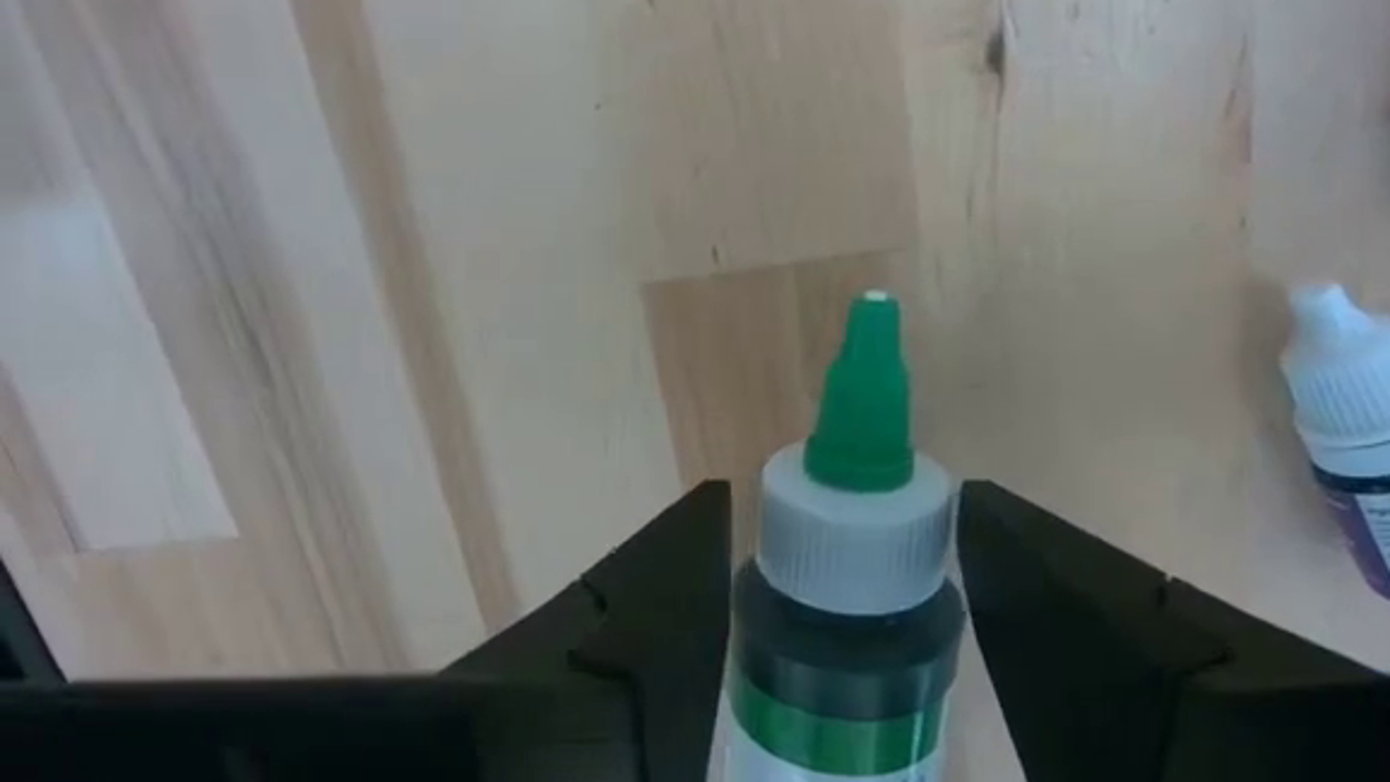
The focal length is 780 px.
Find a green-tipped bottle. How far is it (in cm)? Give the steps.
Location: (847, 600)
Edge pixels: (758, 547), (948, 547)
Apparent size = 948 - 758 = 190 px
True size ~ 2.5 cm
Distance from the camera = focal length * true size / apparent size = 780 * 2.5 / 190 = 10.3 cm
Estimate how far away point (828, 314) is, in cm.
12.0
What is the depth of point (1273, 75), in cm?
10.4
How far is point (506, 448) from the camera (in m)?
0.13
